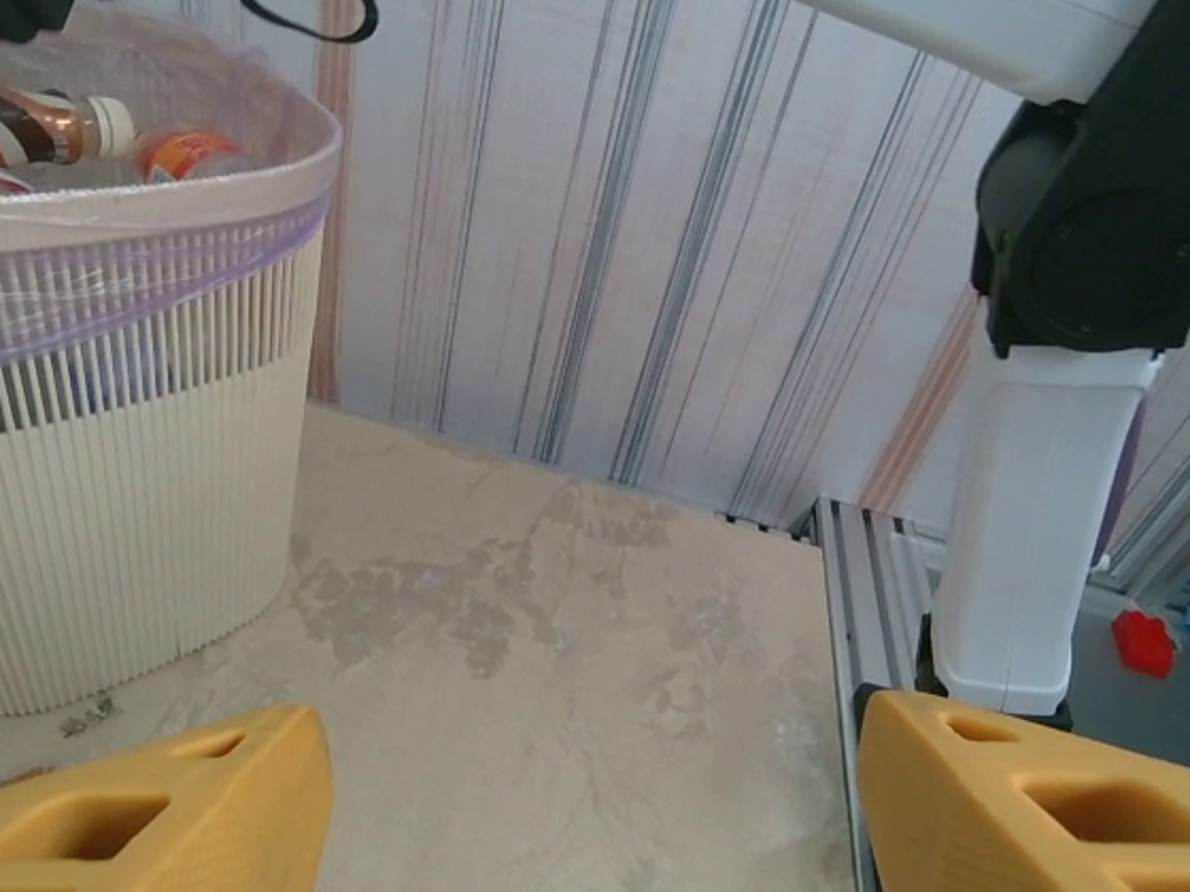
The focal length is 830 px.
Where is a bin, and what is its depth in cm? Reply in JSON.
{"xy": [100, 457], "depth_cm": 36.1}
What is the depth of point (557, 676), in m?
0.535
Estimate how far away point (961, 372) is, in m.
0.670
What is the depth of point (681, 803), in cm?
48.1
